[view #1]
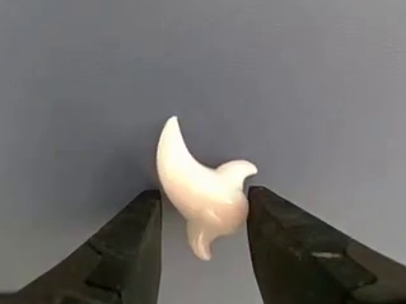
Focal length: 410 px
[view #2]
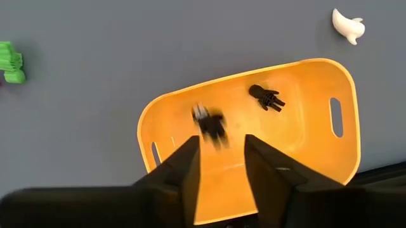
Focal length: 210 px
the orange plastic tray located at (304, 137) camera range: 198 millimeters
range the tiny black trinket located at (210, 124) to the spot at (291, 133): 80 millimeters
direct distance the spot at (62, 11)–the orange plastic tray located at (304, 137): 242 millimeters
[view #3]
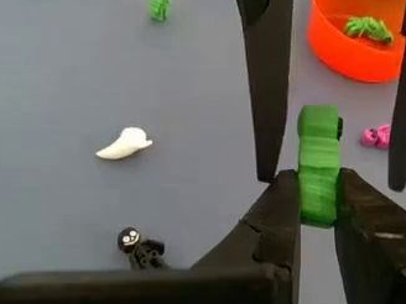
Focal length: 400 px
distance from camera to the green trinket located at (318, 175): 99 millimeters
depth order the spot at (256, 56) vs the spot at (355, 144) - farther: the spot at (355, 144)
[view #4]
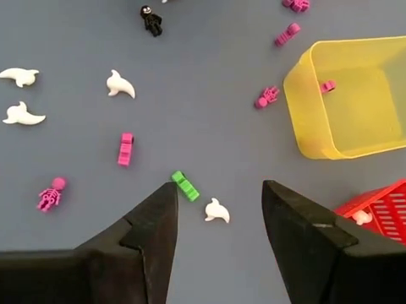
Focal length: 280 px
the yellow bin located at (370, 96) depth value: 381 millimeters
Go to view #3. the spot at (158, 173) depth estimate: 273 millimeters
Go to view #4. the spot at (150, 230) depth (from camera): 67 millimeters
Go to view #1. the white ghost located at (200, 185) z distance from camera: 100 millimeters
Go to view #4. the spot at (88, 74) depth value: 289 millimeters
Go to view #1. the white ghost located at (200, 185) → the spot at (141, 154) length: 16 millimeters
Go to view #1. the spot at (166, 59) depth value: 88 millimeters
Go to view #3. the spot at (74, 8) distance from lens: 356 millimeters
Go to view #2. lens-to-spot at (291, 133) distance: 203 millimeters
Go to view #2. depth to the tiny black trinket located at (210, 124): 193 millimeters
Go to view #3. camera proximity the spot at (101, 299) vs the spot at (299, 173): the spot at (101, 299)
